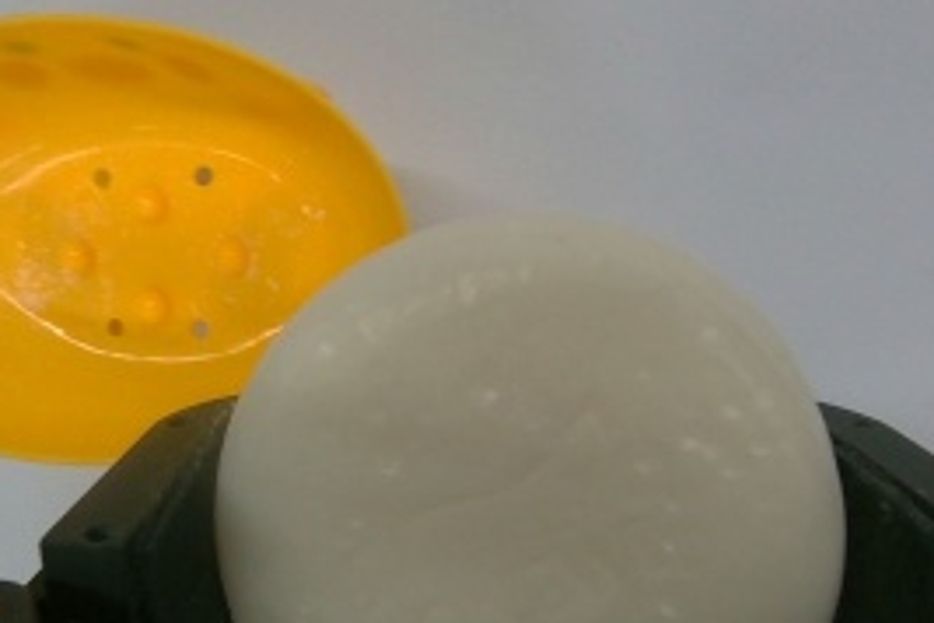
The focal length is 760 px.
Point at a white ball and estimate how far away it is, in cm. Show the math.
Location: (529, 502)
Edges: (218, 519), (841, 519)
Span in pixels = 841 - 218 = 623 px
Actual span ≈ 6.6 cm
Depth = focal length * actual span / span in pixels = 760 * 6.6 / 623 = 8.1 cm
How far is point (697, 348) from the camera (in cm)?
7.3
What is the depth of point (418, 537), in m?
0.078
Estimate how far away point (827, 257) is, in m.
0.152
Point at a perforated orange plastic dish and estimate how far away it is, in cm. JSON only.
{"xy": [71, 197], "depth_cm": 16.0}
